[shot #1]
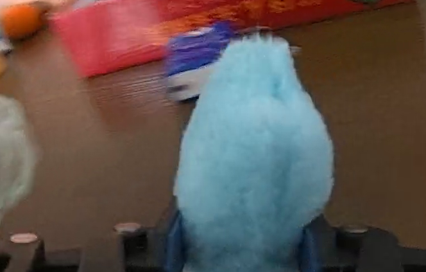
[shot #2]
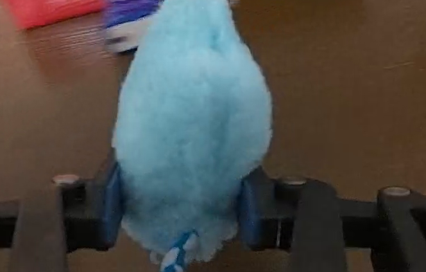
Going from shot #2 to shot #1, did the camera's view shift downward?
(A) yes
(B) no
B
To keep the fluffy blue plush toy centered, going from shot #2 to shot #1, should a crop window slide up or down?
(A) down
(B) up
A
